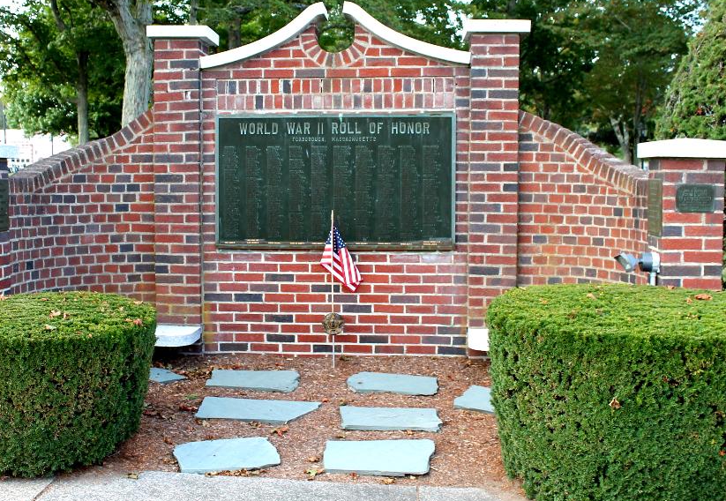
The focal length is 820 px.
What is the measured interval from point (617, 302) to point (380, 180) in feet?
9.18

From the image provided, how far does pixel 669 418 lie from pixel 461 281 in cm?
321

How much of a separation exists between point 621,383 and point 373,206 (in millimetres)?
3353

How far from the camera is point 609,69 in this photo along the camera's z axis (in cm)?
2023

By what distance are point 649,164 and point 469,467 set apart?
2661 mm

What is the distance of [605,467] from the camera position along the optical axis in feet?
12.8

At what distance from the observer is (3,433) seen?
13.8 feet

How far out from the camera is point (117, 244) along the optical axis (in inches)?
284

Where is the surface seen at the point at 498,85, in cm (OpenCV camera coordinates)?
(110, -133, 669)

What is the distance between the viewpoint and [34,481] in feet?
14.0

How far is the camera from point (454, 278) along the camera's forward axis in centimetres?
691

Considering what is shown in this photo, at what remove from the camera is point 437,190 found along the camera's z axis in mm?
6807

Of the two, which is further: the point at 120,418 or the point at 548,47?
the point at 548,47

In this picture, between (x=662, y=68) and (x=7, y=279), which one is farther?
(x=662, y=68)

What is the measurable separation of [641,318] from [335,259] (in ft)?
9.95

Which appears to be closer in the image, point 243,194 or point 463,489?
point 463,489

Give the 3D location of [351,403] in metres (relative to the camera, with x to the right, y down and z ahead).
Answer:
(-0.08, 1.08, 5.83)

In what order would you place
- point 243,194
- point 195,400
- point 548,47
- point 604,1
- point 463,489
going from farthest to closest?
point 548,47 → point 604,1 → point 243,194 → point 195,400 → point 463,489

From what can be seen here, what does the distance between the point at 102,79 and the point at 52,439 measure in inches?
819

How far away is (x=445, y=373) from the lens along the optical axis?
6615mm

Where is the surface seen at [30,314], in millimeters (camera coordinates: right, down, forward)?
(-1846, 355, 4538)

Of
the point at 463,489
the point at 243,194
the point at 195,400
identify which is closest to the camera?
the point at 463,489

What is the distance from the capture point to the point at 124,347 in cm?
442
